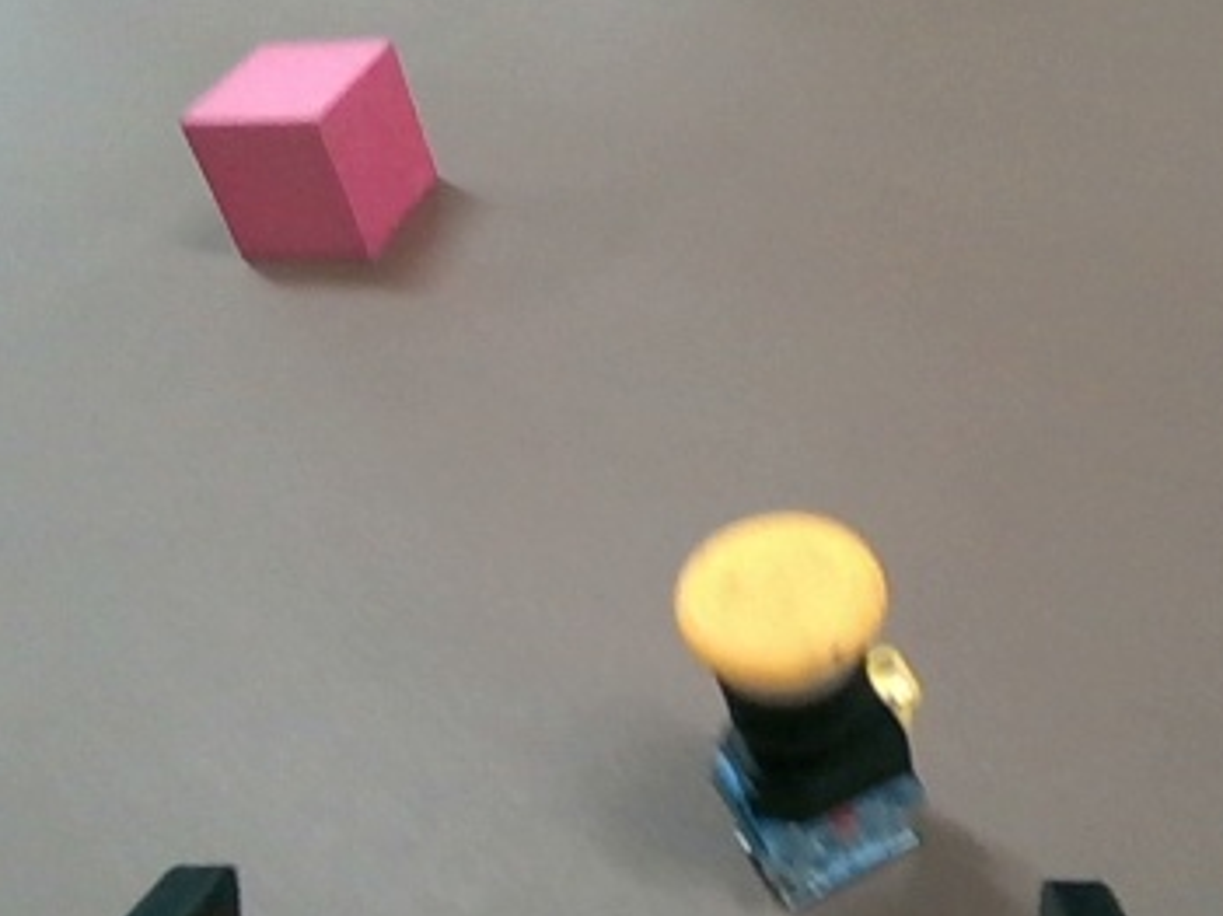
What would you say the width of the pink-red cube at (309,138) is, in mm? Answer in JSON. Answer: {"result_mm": 78}
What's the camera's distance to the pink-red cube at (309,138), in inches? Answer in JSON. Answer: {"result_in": 18.5}
